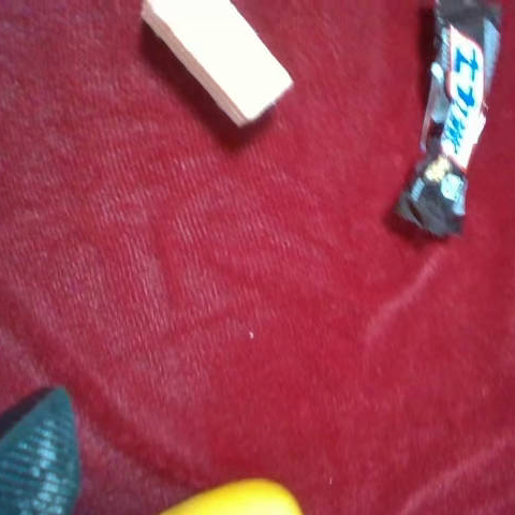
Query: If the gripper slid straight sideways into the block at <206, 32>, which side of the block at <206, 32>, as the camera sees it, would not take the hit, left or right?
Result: left
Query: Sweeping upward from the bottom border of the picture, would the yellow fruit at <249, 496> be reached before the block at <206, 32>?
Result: yes
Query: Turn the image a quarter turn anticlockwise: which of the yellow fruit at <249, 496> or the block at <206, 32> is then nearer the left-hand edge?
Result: the block
